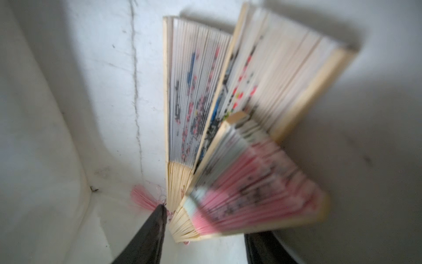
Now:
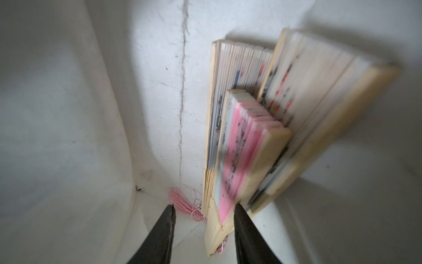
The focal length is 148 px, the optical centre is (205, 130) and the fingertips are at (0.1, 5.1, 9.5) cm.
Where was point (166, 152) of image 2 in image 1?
[122, 146]
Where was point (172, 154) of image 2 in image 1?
[130, 147]
